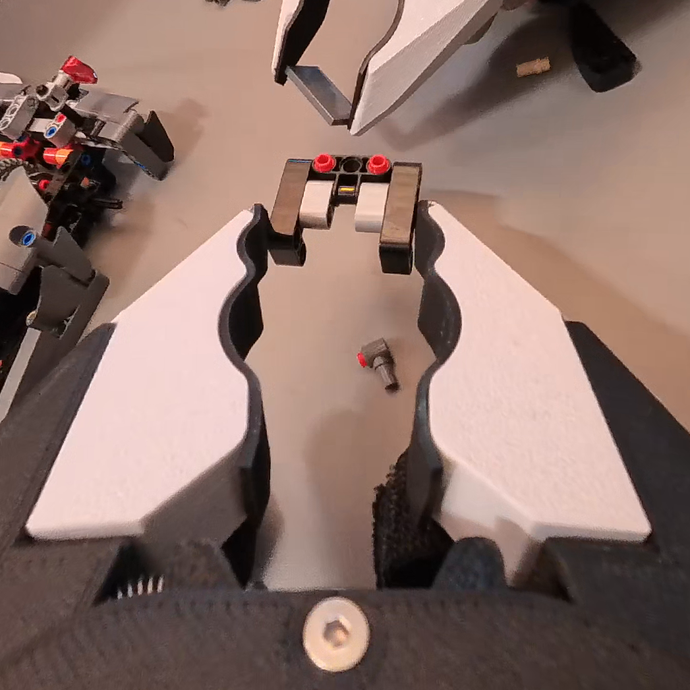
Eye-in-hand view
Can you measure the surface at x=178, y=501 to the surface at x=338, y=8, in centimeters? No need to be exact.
They're about 26 centimeters apart.
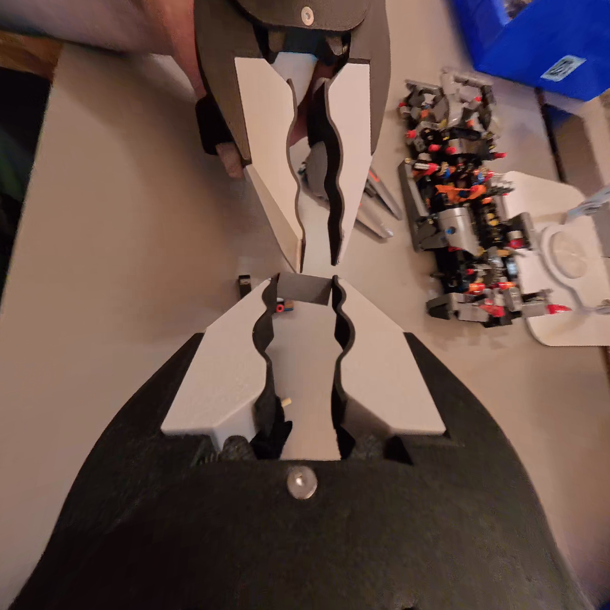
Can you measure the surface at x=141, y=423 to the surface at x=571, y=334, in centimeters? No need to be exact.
They're about 43 centimeters apart.
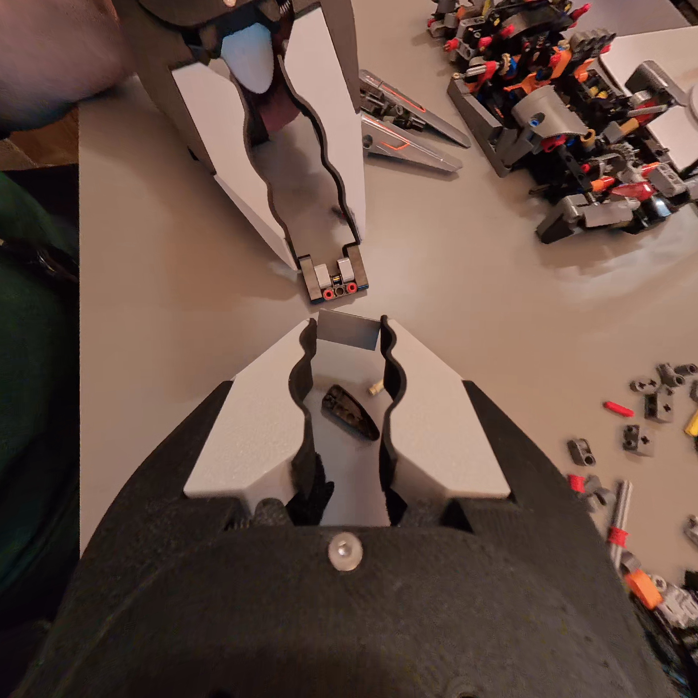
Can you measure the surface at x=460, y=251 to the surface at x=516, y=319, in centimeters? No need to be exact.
They're about 6 centimeters apart.
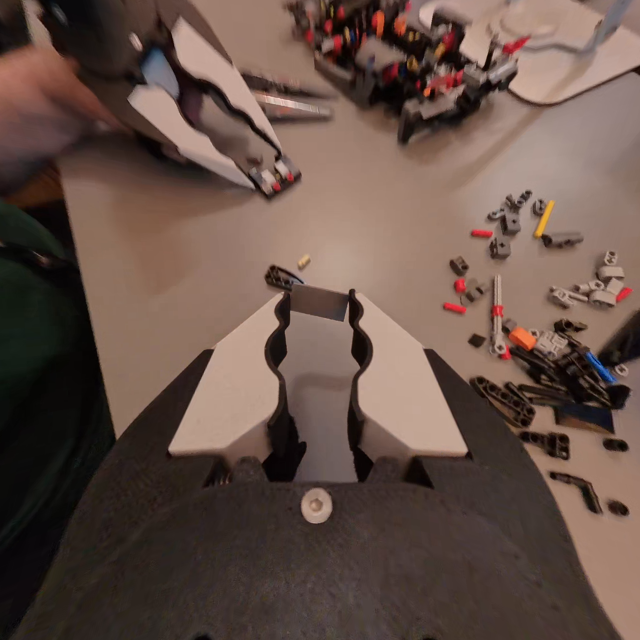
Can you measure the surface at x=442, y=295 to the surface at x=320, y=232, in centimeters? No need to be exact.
They're about 11 centimeters apart.
